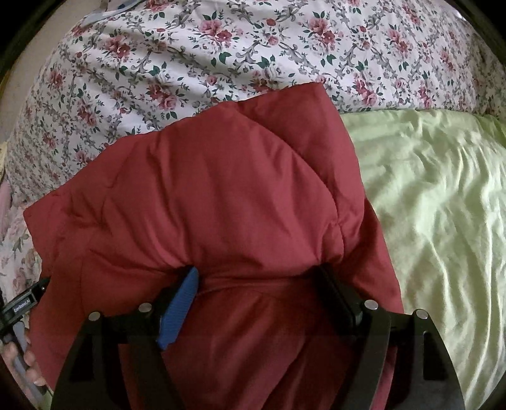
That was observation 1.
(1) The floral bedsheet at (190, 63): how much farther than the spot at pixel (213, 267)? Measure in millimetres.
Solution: ~80 millimetres
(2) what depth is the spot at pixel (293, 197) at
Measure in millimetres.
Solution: ~97 millimetres
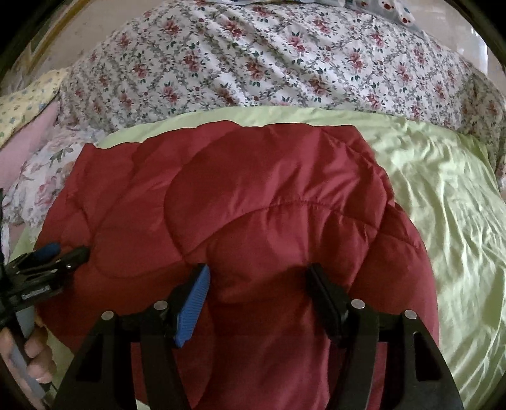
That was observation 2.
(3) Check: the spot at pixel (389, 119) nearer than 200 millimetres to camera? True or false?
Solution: false
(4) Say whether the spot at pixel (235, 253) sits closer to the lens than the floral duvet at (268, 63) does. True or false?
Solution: true
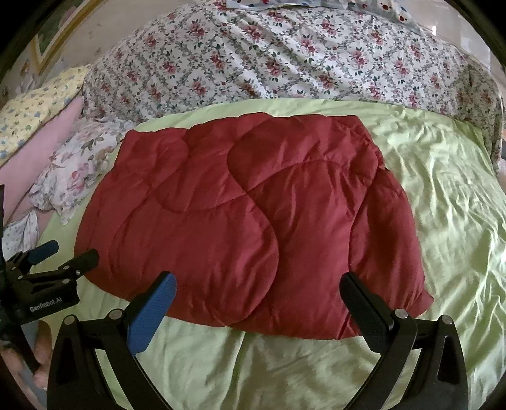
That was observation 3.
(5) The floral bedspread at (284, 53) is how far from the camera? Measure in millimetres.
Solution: ~363 millimetres
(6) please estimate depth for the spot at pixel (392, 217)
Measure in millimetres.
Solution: ~154 millimetres
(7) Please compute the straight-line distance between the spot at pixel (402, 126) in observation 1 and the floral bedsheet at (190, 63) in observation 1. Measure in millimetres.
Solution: ~305 millimetres
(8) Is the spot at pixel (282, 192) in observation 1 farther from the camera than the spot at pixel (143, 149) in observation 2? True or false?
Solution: false
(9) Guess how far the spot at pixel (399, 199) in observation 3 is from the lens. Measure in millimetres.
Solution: ~163 millimetres
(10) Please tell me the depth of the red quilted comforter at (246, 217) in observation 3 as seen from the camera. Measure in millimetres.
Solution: ~178 millimetres
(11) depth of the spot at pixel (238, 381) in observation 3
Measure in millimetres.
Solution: ~161 millimetres
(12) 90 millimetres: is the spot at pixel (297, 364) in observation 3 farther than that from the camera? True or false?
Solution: true
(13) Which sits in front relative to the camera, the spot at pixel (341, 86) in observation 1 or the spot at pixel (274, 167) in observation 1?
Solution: the spot at pixel (274, 167) in observation 1
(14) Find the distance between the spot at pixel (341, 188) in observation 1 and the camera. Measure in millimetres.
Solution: ~100 millimetres
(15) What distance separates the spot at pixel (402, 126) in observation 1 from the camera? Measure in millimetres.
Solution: ~201 millimetres
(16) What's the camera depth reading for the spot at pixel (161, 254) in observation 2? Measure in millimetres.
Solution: ~115 millimetres
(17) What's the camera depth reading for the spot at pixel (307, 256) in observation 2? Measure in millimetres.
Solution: ~114 millimetres
